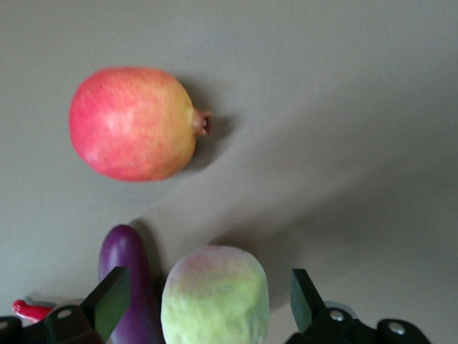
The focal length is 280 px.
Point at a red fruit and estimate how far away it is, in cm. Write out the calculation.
Pixel: (136, 125)
Edge pixels: (79, 88), (189, 159)
Span in pixels = √((189 - 79)² + (159 - 88)²) = 131 px
Physical span ≈ 7.5 cm
Depth = focal length · physical span / span in pixels = 280 · 7.5 / 131 = 16.0 cm
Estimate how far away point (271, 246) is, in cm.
21.7
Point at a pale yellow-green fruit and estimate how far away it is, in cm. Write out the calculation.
Pixel: (215, 297)
Edge pixels: (162, 294), (268, 294)
Span in pixels = 268 - 162 = 106 px
Physical span ≈ 6.6 cm
Depth = focal length · physical span / span in pixels = 280 · 6.6 / 106 = 17.4 cm
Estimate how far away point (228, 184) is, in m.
0.217
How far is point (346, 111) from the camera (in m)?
0.194
